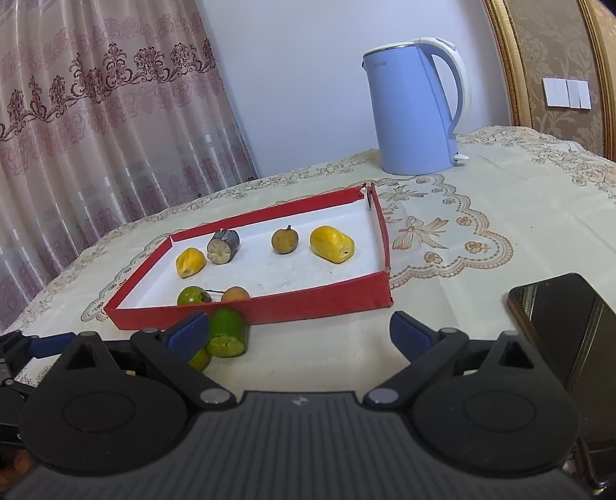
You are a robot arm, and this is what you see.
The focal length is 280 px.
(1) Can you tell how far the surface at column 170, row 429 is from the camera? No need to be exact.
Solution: The camera sees the surface at column 170, row 429 at a depth of 43 mm.
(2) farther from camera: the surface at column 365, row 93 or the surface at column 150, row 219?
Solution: Comparing the surface at column 365, row 93 with the surface at column 150, row 219, the object at greater depth is the surface at column 365, row 93.
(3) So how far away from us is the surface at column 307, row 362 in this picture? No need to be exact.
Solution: The surface at column 307, row 362 sits 192 mm from the camera.
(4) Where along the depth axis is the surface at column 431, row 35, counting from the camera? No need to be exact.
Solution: The surface at column 431, row 35 has a depth from the camera of 747 mm.
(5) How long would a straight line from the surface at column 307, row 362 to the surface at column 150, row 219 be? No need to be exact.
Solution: The vector from the surface at column 307, row 362 to the surface at column 150, row 219 has a length of 742 mm.
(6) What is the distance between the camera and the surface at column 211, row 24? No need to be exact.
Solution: The surface at column 211, row 24 lies at roughly 1113 mm from the camera.
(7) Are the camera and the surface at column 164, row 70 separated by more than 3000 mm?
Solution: No.
